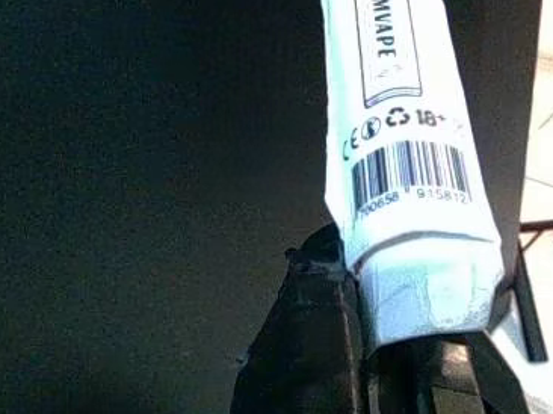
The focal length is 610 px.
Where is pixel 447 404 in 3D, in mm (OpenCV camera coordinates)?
(18, 21, 65)

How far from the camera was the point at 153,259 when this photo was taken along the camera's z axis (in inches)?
15.13

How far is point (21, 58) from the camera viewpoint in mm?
278

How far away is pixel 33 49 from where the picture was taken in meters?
0.28

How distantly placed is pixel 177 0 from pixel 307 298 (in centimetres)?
27.8

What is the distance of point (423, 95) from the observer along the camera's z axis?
0.09 m

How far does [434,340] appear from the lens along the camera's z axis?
71mm

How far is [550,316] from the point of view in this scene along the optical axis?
0.93 metres

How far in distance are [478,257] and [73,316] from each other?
1.059 feet

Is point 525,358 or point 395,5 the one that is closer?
point 395,5

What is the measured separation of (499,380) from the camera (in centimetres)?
7.0

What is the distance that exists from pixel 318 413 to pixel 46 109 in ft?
0.88

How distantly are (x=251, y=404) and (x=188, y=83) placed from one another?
0.974ft

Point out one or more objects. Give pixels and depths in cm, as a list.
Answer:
- packet (395,59): 9.3 cm

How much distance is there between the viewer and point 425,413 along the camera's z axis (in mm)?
66

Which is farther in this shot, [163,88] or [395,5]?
[163,88]

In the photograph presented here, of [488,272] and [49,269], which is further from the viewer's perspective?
[49,269]

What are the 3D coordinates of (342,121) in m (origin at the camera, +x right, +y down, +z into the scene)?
(0.010, -0.013, 0.094)
